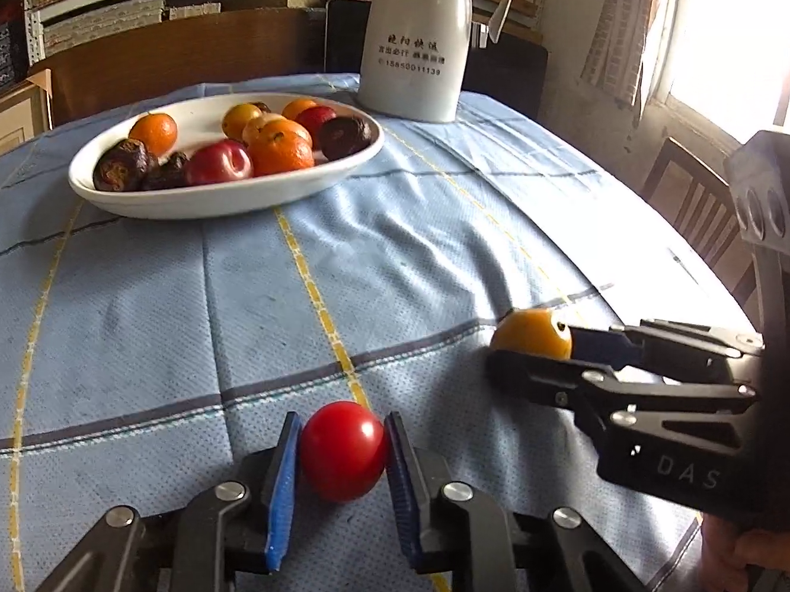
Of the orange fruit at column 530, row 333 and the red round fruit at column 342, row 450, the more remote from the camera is the orange fruit.
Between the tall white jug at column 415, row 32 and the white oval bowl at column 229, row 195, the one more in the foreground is the white oval bowl.
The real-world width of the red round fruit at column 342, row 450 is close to 0.029 metres.
